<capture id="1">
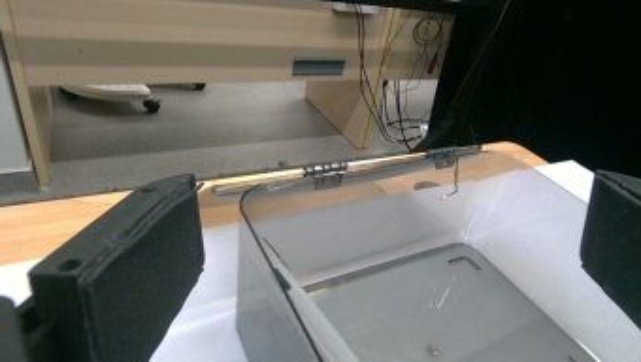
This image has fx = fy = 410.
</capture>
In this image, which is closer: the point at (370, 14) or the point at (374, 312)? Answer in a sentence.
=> The point at (374, 312) is nearer.
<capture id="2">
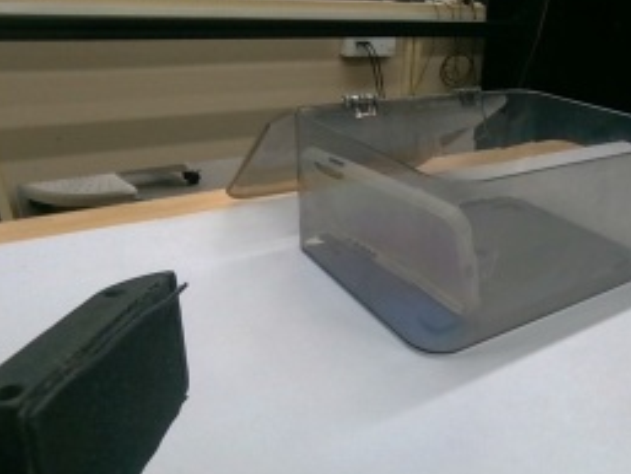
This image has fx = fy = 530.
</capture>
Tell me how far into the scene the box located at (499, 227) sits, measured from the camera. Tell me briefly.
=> Roughly 24.7 cm.
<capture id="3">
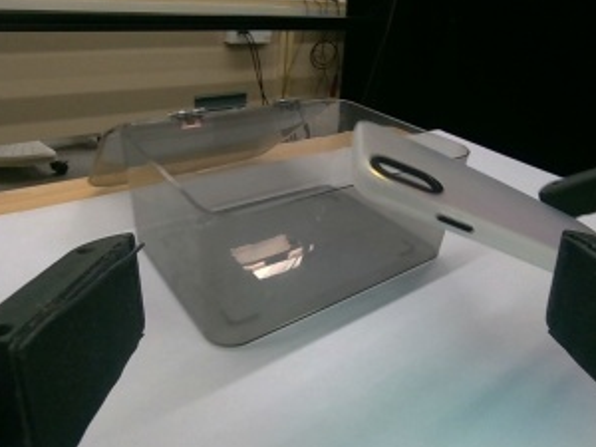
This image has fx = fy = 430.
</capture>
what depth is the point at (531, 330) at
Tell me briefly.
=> Roughly 30.8 cm.
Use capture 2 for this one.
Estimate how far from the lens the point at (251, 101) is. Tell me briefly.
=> Depth: 151.3 cm.
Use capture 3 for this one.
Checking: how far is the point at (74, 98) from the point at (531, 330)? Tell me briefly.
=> About 139.1 cm.
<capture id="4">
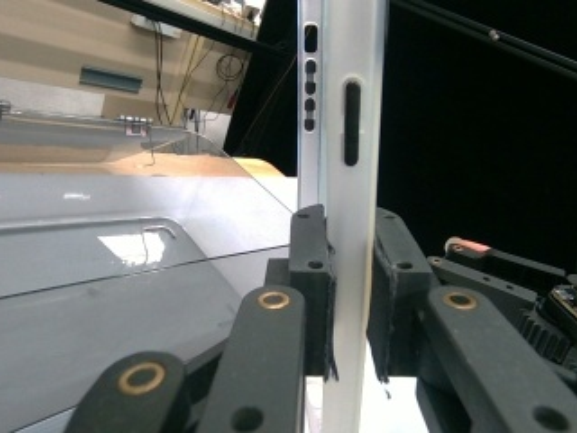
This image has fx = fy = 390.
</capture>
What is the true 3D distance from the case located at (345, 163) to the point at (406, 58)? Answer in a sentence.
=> That's roughly 141.1 cm.
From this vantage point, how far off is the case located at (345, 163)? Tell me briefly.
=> Around 8.1 cm.
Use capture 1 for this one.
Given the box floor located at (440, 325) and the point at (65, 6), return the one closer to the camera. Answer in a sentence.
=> The box floor located at (440, 325) sits closer.
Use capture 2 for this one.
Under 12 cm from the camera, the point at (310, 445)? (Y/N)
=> N
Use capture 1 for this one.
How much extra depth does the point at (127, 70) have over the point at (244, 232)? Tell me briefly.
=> 101.9 cm farther.
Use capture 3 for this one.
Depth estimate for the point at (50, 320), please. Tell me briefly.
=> Somewhere near 6.2 cm.
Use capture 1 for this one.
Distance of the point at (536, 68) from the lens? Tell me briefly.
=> Somewhere near 141.1 cm.
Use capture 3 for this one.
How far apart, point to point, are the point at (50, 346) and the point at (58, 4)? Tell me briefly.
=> ~132.7 cm
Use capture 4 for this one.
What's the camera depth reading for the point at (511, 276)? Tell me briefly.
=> Somewhere near 18.3 cm.
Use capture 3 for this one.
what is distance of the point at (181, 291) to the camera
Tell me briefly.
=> Close to 28.8 cm.
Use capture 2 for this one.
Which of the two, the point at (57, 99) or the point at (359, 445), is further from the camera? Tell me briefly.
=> The point at (57, 99).
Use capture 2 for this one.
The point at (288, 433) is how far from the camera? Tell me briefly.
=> 22.6 cm.
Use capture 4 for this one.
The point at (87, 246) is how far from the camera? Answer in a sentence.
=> I'd estimate 32.6 cm.
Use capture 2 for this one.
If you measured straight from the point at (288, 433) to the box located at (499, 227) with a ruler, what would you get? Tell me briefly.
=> Just about 13.5 cm.
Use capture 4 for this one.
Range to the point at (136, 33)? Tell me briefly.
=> Roughly 134.4 cm.
